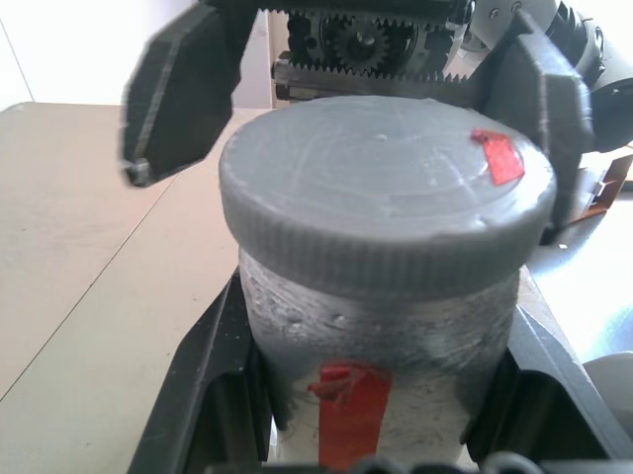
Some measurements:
Comparing how far the silvery jar at pixel <380, 346> and the point at <387, 52> are from the camera, the farther is the point at <387, 52>.
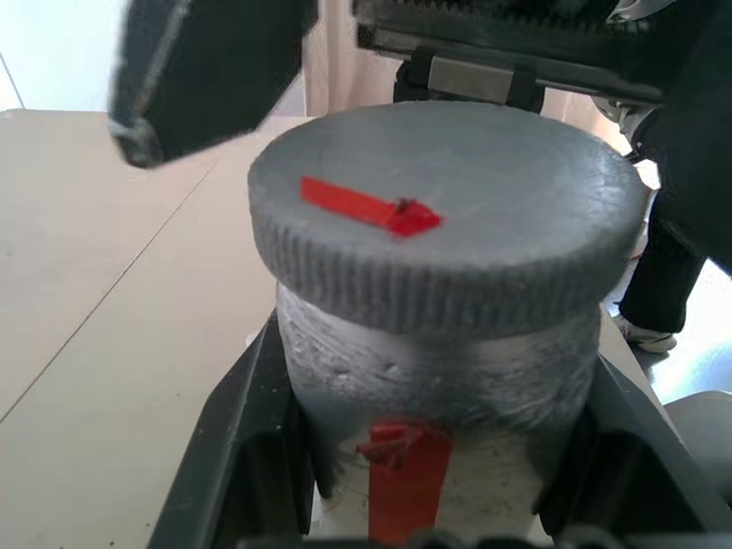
Comparing how far the jar at pixel <450, 400> and the point at <45, 391> are from the camera, the farther is the point at <45, 391>.
